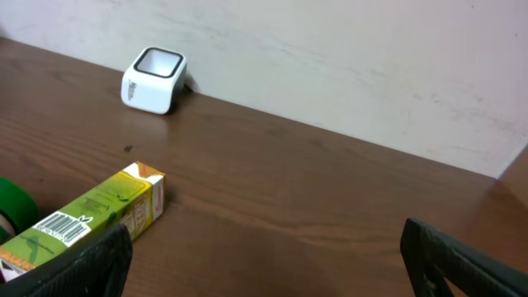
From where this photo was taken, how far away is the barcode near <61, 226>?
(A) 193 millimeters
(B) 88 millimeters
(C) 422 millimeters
A
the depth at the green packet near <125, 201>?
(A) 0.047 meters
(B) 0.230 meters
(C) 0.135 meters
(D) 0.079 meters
B
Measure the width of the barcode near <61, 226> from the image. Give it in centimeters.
1.9 centimeters
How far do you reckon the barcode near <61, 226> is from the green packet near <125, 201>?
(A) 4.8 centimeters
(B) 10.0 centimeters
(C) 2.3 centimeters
A
